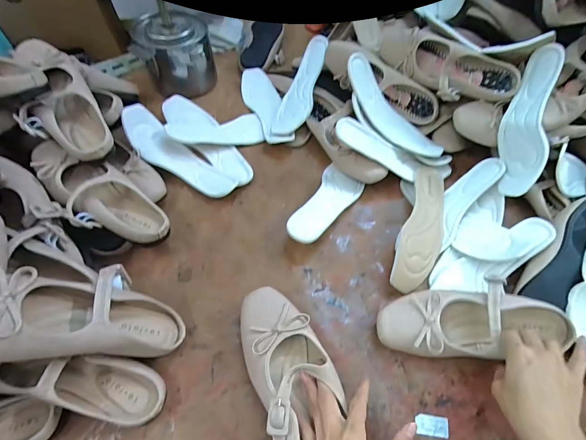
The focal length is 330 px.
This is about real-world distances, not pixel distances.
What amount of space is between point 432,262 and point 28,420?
53.5 centimetres

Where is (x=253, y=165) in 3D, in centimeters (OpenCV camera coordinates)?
(-6.8, -9.8, 61.1)

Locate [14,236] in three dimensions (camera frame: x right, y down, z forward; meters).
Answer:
(-0.330, 0.019, 0.432)

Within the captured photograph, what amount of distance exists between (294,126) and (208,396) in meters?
0.453

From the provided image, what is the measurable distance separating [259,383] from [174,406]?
10.8cm

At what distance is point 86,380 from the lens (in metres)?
0.409

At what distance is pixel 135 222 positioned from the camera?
50.2 centimetres

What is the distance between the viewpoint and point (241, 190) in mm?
585

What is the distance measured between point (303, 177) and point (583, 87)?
1.644 ft

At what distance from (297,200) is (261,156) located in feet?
0.378

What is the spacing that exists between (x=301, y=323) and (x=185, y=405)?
16.6 cm

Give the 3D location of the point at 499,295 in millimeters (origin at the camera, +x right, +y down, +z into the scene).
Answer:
(262, 95, 396)

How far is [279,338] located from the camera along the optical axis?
0.414m

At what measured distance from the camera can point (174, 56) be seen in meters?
0.654

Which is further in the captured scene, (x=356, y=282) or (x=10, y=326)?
(x=356, y=282)

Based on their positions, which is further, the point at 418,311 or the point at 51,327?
the point at 418,311

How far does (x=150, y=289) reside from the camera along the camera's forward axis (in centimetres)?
49.8

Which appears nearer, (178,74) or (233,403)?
(233,403)

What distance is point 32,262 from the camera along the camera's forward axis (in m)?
0.437

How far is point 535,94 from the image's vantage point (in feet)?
1.572

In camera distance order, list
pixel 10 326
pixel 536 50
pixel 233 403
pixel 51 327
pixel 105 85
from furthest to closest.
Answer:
1. pixel 105 85
2. pixel 536 50
3. pixel 233 403
4. pixel 51 327
5. pixel 10 326

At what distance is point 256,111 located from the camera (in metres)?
0.685

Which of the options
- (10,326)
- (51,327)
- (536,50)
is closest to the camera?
(10,326)
